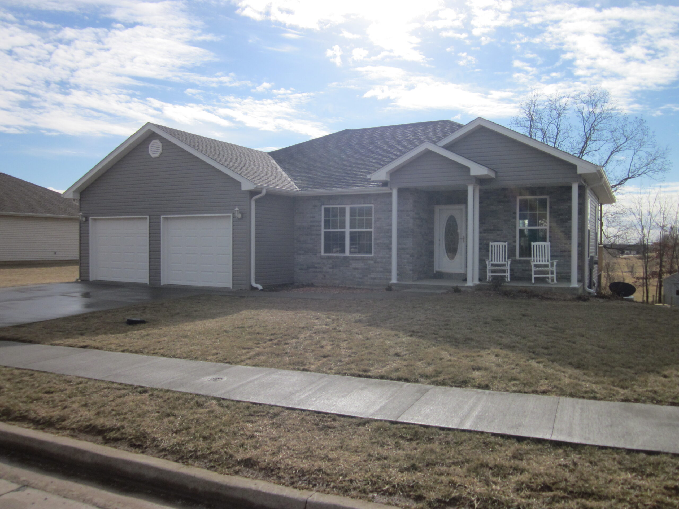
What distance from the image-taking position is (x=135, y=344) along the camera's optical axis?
848 centimetres

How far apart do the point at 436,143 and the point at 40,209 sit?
2633cm

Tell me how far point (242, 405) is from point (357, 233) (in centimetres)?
1159

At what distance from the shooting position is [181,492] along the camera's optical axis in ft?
13.9

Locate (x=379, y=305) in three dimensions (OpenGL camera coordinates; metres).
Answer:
(0.89, -1.14, -11.90)

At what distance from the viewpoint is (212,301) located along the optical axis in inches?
532

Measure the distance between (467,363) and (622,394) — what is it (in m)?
1.82

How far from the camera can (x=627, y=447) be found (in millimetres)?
4234

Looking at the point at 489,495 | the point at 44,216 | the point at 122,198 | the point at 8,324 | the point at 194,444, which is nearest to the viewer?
the point at 489,495

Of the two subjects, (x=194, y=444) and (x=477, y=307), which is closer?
(x=194, y=444)

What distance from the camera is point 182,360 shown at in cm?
751

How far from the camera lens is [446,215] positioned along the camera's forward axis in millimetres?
16750

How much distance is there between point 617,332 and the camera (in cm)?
851

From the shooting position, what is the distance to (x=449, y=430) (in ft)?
15.5

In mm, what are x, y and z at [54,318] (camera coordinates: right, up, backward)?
(-5958, -1332, -11109)

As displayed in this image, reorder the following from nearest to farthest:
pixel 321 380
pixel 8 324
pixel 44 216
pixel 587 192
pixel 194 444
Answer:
pixel 194 444
pixel 321 380
pixel 8 324
pixel 587 192
pixel 44 216

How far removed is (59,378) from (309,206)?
11.7 meters

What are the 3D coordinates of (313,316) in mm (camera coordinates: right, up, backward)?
(-524, -1236, -10570)

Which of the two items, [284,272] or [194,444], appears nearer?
[194,444]

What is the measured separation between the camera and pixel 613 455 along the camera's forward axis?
4121 millimetres

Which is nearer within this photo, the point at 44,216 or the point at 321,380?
the point at 321,380

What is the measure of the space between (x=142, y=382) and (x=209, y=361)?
1.19m

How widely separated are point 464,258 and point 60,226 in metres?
26.8
